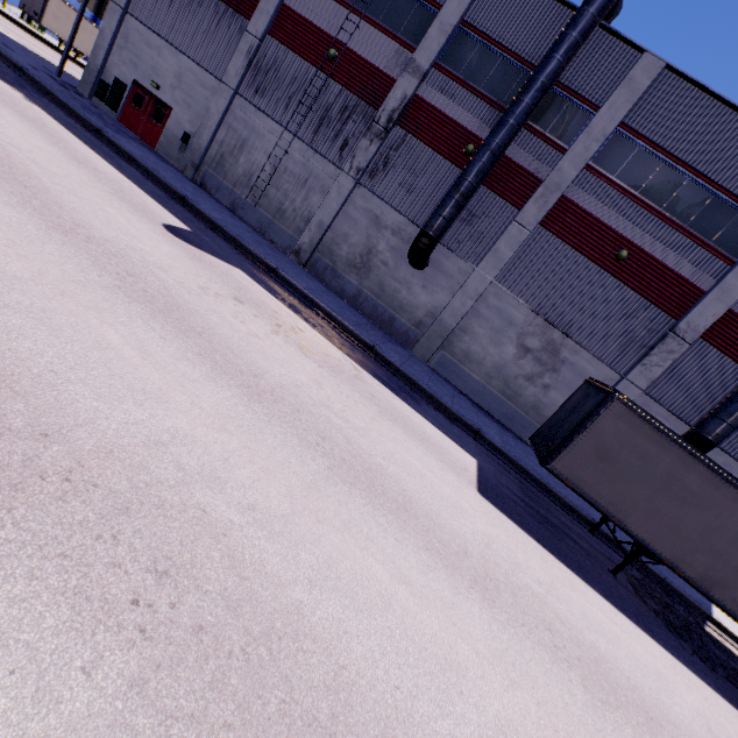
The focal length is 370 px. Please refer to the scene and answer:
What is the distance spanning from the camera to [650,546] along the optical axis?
10045 millimetres

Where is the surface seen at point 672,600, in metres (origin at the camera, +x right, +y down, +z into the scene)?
(9.92, 7.56, 12.19)

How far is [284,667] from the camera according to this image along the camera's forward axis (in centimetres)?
320

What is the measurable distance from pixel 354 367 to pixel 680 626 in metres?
11.8

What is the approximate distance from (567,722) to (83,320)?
27.7ft

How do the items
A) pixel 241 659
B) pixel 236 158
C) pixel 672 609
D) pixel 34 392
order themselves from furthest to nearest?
pixel 236 158
pixel 672 609
pixel 34 392
pixel 241 659

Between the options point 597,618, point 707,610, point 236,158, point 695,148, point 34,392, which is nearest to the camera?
point 34,392

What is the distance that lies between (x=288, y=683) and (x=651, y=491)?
10637 millimetres

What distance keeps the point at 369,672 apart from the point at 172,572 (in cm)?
213

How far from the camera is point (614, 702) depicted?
5.69 metres

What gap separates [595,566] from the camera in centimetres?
1025

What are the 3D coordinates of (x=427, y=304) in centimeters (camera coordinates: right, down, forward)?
(285, -312, 1805)

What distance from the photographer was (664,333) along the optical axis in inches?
621

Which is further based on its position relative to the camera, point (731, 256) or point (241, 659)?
point (731, 256)

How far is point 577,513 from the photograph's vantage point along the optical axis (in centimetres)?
1316

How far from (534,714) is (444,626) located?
1.39 metres

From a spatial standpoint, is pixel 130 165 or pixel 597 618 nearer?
pixel 597 618

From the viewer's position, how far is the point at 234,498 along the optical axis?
172 inches

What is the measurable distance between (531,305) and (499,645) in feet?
48.0

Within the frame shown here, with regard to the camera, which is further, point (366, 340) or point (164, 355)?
point (366, 340)

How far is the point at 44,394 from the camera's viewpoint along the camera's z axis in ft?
12.9

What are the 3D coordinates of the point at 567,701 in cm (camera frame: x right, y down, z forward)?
(270, 453, 507)

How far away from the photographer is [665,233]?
15.3 m
